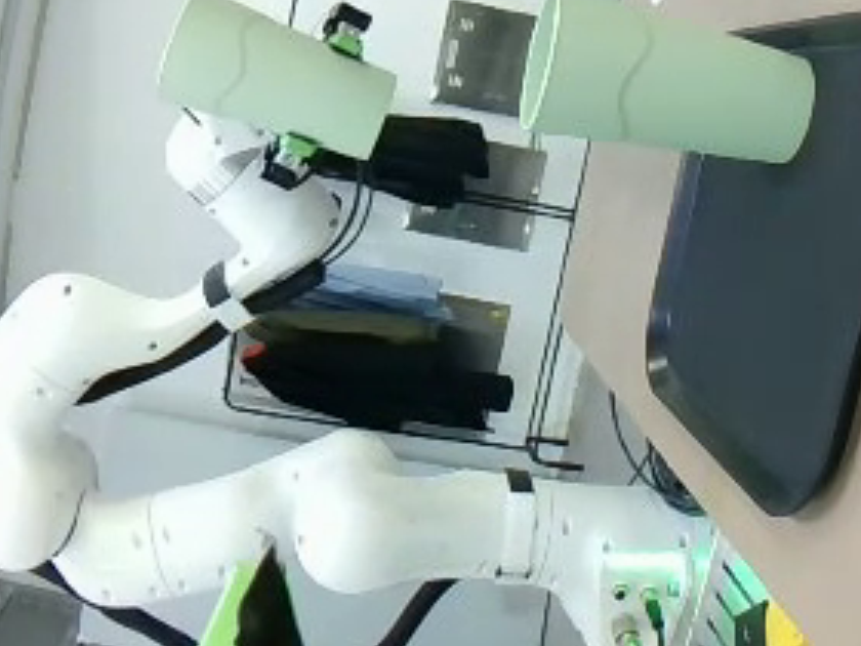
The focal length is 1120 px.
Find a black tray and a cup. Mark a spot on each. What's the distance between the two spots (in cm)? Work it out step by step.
Black tray: pixel (776, 269), depth ≈ 64.0 cm
Cup: pixel (619, 72), depth ≈ 59.6 cm
Offset in the image plane ≈ 14.0 cm
Depth offset = 64.0 - 59.6 = 4.4 cm
Distance = √(offset in the image plane² + depth offset²) = √(14.0² + 4.4²) = 14.7 cm
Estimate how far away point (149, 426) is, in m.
4.32
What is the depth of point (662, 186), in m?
0.92
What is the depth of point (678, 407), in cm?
74.7
